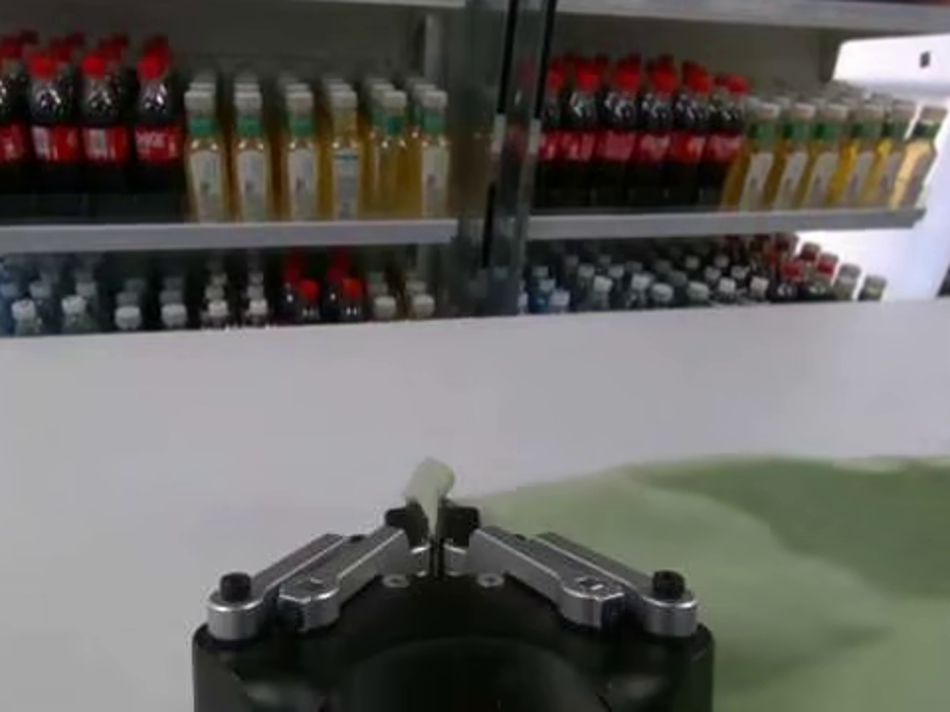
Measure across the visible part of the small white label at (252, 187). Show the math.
True size ≈ 10.5 cm
Edge pixels: (251, 151), (253, 220)
Size in the image = √((253 - 251)² + (220 - 151)²) = 69 px
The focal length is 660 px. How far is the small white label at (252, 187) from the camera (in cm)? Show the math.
Distance from the camera = focal length × true size / size in the image = 660 × 10.5 / 69 = 100.4 cm
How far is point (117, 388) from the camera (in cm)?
46.2
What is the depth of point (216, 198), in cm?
100.8
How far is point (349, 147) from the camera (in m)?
1.026
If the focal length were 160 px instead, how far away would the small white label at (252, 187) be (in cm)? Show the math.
Distance from the camera = focal length × true size / size in the image = 160 × 10.5 / 69 = 24.3 cm
